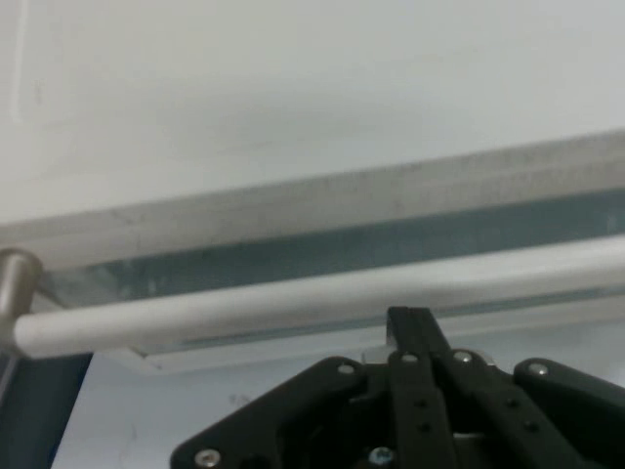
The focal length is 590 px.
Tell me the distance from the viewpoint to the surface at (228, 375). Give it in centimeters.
approx. 53.6cm
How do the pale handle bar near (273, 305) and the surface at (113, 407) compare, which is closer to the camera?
the pale handle bar near (273, 305)
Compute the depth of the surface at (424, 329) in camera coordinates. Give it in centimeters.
approx. 15.4cm
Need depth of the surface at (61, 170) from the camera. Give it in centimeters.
approx. 27.8cm
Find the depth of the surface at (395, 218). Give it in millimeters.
approx. 288mm
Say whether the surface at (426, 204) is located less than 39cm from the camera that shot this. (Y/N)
Y
